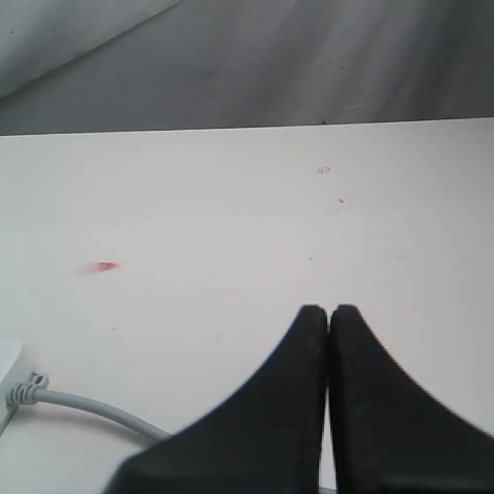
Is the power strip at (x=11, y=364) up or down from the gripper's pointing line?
Shift down.
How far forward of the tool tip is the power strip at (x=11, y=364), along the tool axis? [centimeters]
Around 16 centimeters to go.
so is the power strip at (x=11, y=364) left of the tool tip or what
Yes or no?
Yes.
